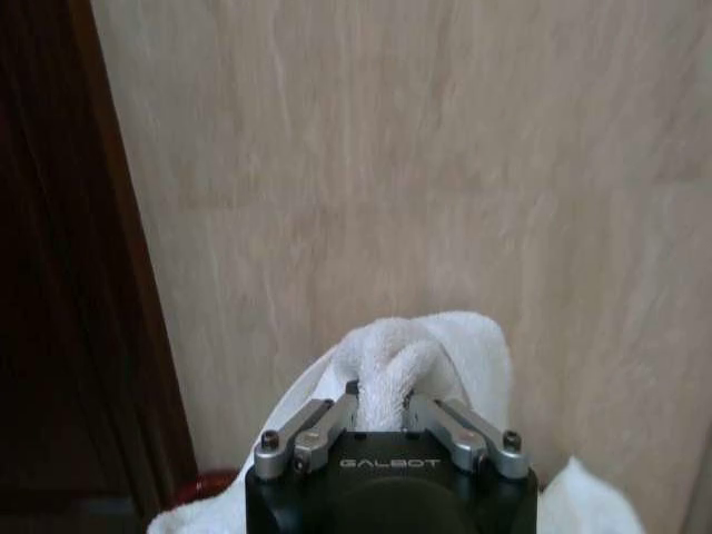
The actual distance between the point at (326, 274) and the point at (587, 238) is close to 21.4 centimeters.
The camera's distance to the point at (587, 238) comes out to 28.5 centimeters.
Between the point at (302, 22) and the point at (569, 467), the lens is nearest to the point at (302, 22).
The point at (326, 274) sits 31.3 centimeters from the camera.
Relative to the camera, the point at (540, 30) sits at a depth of 24.9 centimeters.
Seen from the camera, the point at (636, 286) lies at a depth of 29.1 centimeters.
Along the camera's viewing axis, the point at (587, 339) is 30.7 centimeters out.
